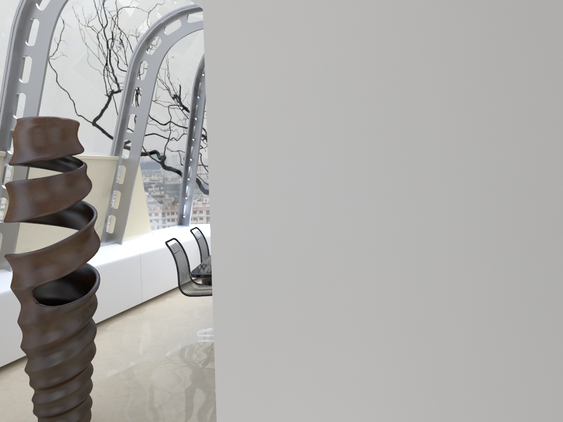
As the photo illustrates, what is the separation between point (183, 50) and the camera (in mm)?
6011

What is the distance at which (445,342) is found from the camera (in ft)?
0.85

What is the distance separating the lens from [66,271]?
261 centimetres

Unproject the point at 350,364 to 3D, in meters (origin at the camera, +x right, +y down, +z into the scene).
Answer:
(0.04, 0.09, 0.27)

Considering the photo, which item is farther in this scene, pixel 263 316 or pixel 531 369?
pixel 263 316

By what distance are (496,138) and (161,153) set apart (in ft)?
21.3

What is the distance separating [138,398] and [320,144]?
3438 mm

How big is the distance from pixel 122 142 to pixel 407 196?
5.62 metres

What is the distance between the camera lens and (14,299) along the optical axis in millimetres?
3881

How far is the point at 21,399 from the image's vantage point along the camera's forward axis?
10.9ft

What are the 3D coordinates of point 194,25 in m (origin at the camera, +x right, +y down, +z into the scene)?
(-0.92, -1.96, 5.13)

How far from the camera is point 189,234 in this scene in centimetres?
688

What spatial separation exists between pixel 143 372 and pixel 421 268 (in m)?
3.85

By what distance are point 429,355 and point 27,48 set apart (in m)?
4.42

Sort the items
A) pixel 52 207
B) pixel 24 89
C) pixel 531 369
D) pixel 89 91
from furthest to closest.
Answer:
pixel 89 91 → pixel 24 89 → pixel 52 207 → pixel 531 369

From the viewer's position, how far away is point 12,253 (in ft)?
13.5

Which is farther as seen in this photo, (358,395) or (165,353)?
(165,353)

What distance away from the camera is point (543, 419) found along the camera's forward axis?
0.25 metres

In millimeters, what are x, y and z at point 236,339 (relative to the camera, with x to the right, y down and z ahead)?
(-27, 76, 289)

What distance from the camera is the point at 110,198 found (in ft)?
18.4

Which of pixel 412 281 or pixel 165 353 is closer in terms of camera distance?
pixel 412 281

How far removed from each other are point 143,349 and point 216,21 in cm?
433

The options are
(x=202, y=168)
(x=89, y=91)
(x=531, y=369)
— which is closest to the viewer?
(x=531, y=369)
